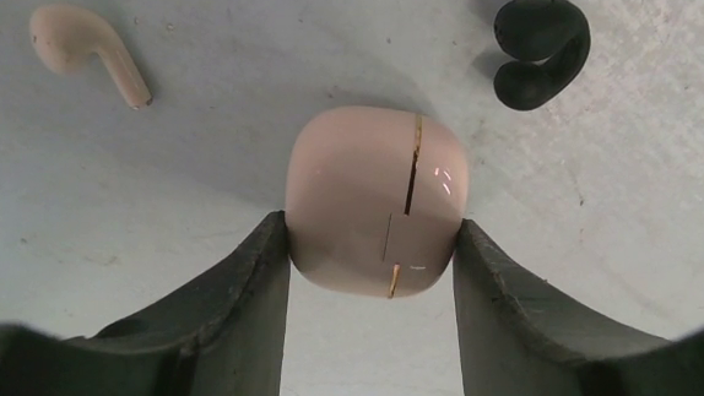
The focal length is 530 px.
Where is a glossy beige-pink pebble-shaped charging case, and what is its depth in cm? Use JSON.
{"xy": [377, 186], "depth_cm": 12.0}
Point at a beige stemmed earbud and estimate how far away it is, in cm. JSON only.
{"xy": [70, 31], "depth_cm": 12.3}
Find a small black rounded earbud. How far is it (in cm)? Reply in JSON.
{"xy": [540, 22], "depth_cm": 11.1}
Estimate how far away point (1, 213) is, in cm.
16.5
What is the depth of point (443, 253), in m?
0.130
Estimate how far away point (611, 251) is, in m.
0.157
